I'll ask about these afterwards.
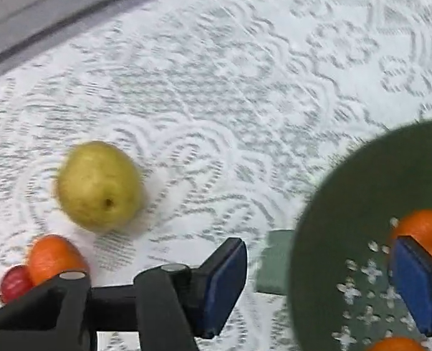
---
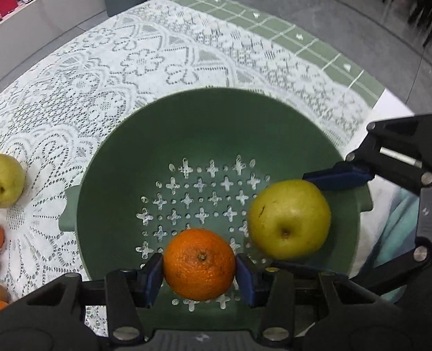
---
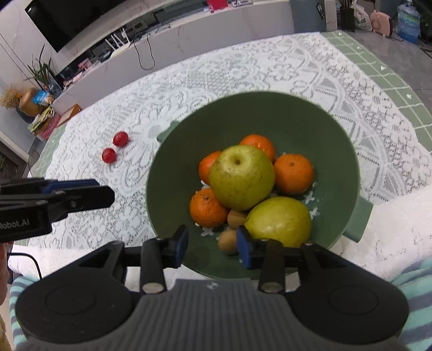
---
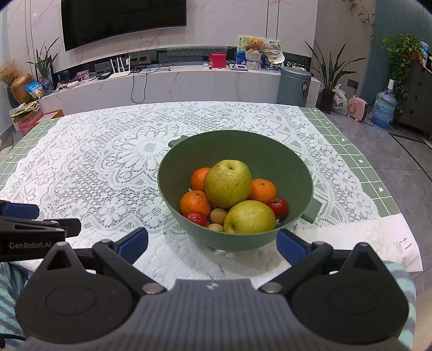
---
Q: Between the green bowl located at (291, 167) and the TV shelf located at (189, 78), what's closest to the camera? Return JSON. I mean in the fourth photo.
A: {"result": "green bowl"}
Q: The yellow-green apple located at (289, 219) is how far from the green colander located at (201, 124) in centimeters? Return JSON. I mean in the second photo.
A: {"result_cm": 11.9}
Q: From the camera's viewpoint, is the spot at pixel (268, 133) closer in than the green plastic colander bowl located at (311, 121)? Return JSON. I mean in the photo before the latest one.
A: {"result": false}
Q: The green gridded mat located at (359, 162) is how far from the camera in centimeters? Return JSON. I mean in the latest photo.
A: {"result_cm": 41.2}
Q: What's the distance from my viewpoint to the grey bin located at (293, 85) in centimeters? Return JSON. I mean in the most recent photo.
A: {"result_cm": 132.1}
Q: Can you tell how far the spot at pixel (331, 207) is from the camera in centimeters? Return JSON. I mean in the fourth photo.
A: {"result_cm": 30.9}
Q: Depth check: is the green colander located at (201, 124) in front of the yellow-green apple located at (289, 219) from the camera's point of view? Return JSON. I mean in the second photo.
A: {"result": false}
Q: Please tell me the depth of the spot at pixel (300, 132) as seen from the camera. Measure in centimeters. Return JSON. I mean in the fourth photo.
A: {"result_cm": 50.1}
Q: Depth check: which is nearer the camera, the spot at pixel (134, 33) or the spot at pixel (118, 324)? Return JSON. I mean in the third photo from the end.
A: {"result": "spot at pixel (118, 324)"}
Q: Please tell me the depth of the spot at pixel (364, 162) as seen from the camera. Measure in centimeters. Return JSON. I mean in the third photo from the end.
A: {"result_cm": 14.4}
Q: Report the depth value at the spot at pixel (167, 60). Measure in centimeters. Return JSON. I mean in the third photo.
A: {"result_cm": 139.1}
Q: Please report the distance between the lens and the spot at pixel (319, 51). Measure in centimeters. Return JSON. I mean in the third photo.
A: {"result_cm": 35.0}
